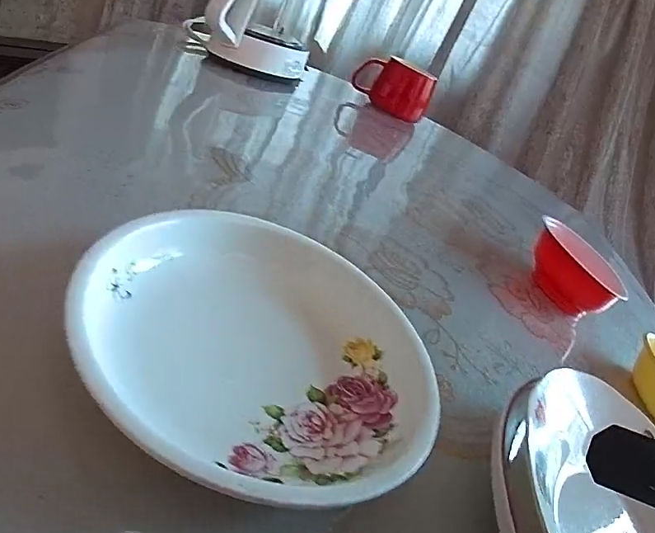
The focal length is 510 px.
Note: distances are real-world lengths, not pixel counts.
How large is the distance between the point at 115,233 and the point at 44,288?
0.041 m

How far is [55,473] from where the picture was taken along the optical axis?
0.131 meters

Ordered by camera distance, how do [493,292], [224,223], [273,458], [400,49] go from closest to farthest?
1. [273,458]
2. [224,223]
3. [493,292]
4. [400,49]

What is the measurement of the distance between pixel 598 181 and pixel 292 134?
5.673 ft

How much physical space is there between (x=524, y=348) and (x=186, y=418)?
26.7 centimetres

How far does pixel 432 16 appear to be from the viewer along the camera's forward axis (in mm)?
1723

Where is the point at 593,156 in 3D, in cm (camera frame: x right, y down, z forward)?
(102.9, -48.9, 175.1)

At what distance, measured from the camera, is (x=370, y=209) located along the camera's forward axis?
0.407 meters

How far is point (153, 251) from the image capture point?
0.703 feet

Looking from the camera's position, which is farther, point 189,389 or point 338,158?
point 338,158

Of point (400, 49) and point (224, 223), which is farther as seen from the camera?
point (400, 49)

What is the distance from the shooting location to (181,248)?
22.5cm

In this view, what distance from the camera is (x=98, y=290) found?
0.174m

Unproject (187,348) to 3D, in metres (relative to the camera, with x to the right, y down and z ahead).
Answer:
(-0.055, 0.032, 0.192)

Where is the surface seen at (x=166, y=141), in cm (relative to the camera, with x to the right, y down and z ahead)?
(-11.3, -9.8, 35.9)

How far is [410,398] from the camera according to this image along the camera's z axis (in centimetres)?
20.7

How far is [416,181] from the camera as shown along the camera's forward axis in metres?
0.532

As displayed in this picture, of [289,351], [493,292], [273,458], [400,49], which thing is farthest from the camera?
[400,49]

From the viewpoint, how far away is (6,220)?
218mm

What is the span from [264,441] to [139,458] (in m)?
0.046

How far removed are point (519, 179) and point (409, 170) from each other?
1.369 feet

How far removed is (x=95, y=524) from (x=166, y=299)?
0.334ft
